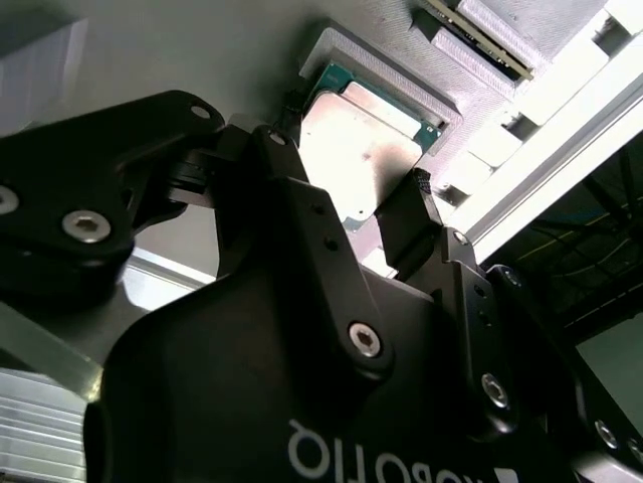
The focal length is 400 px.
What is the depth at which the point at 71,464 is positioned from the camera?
0.41m

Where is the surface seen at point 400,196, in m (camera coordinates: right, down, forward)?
(0.031, -0.017, 0.154)

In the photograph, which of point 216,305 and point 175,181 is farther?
point 175,181

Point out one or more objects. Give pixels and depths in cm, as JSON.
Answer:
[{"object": "narrow circuit strip", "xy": [472, 35], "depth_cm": 11.3}]

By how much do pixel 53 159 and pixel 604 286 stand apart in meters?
1.75

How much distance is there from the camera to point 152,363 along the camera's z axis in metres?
0.06

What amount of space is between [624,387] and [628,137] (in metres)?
1.12

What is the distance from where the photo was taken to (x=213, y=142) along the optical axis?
10.9 cm

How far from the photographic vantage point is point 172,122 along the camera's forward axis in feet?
0.32

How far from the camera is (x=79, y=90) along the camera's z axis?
5.73 inches

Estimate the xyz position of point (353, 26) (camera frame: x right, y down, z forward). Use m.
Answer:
(0.011, -0.072, 0.133)

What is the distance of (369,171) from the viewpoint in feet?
0.49

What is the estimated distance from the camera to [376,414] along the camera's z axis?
69 mm

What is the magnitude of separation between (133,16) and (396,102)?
9.2 centimetres

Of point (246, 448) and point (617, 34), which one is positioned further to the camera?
point (617, 34)

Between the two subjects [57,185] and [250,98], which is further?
[250,98]

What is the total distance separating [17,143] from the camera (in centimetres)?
7.1

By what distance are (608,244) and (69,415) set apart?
153.2 cm
